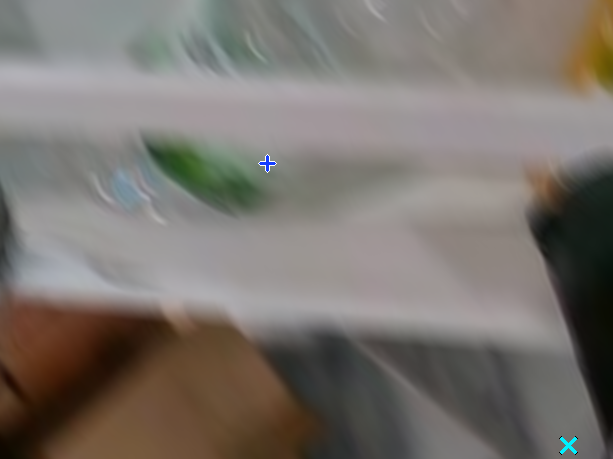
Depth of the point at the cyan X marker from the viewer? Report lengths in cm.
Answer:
Roughly 59.5 cm
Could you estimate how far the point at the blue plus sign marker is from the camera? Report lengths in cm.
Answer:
Roughly 22.1 cm
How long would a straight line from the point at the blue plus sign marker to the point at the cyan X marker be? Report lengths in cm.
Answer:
Roughly 44.7 cm
